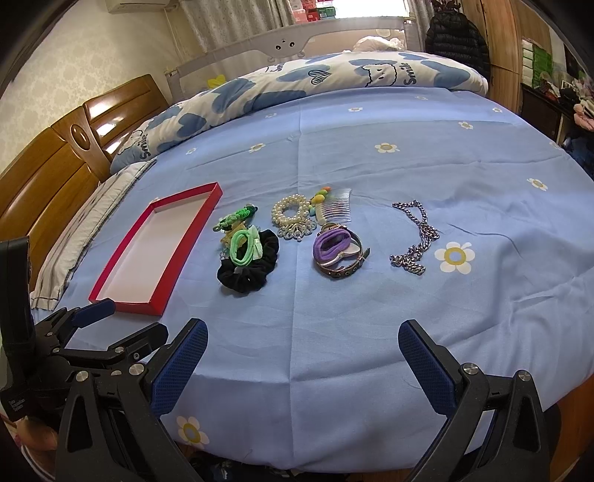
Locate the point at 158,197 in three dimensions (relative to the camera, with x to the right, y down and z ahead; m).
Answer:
(-0.398, -0.161, 0.531)

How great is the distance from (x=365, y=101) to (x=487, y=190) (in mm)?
603

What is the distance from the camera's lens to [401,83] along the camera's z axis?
69.9cm

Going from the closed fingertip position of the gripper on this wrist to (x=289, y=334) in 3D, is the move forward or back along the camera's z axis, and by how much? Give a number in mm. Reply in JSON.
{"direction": "forward", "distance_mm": 72}

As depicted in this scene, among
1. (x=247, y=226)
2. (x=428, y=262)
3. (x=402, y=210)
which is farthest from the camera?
(x=247, y=226)

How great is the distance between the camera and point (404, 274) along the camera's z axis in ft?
0.71

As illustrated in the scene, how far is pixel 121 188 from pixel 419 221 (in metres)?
0.96

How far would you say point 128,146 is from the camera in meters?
0.80

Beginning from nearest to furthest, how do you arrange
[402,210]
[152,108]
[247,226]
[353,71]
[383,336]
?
[383,336] → [402,210] → [247,226] → [353,71] → [152,108]

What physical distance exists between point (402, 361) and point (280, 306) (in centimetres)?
12.9

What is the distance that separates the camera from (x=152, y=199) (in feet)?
1.75

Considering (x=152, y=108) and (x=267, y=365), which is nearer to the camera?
(x=267, y=365)

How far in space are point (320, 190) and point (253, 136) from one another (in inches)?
17.18

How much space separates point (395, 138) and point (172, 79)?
186.9cm

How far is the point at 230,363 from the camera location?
19.2 centimetres

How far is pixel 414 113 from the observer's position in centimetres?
52.6

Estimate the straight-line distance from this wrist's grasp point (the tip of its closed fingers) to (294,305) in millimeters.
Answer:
96

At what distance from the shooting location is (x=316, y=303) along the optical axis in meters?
0.22

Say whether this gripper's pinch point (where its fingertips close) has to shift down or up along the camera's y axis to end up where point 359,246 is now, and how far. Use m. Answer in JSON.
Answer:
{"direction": "up", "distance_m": 0.046}

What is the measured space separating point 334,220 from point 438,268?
0.15 m

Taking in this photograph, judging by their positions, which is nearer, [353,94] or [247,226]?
[247,226]

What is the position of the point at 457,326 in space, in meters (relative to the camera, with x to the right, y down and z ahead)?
(0.136, 0.062, 0.160)

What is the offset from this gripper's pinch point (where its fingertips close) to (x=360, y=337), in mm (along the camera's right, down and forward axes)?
(49, 34, 54)

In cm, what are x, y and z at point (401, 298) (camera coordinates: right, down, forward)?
(9.4, 4.1, 19.9)

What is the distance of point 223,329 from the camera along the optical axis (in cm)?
22.1

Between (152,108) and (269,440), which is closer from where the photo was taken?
(269,440)

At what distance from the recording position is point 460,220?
0.24 meters
